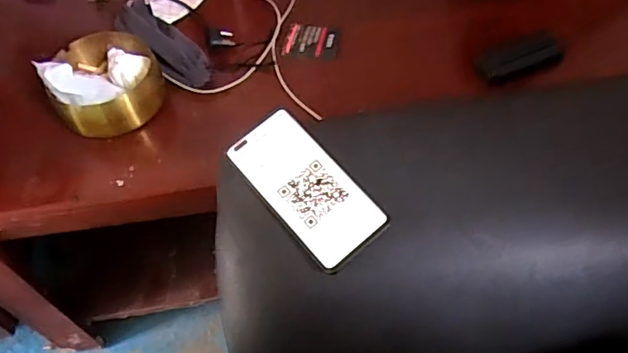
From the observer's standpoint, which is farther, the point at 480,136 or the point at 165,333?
the point at 165,333

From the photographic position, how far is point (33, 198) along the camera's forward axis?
63.2 cm

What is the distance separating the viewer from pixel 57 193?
0.637 meters

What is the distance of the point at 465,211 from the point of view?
0.503 m

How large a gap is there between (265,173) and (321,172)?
2.12 inches

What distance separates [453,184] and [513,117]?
8.7 cm

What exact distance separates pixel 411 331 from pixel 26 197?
0.466m

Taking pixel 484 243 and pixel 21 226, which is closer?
pixel 484 243

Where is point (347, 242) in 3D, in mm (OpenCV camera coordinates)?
(30, 60, 489)

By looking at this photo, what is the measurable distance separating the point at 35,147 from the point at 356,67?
1.402 ft

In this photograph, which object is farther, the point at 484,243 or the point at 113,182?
the point at 113,182

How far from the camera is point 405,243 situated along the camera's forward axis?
0.509 meters

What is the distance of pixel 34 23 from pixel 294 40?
443 millimetres

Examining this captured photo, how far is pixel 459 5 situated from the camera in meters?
0.826

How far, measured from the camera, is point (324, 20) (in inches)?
30.16

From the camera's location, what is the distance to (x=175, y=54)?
700mm

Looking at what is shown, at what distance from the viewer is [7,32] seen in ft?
2.789

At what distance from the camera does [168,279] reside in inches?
36.69

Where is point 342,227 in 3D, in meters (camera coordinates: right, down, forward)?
(0.026, 0.047, 0.494)

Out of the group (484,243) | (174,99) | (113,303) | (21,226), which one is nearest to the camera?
(484,243)

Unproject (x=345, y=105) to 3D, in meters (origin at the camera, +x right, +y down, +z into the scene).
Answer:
(0.040, -0.091, 0.686)

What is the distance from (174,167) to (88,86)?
5.31 inches

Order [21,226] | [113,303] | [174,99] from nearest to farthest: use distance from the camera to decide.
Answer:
[21,226] → [174,99] → [113,303]
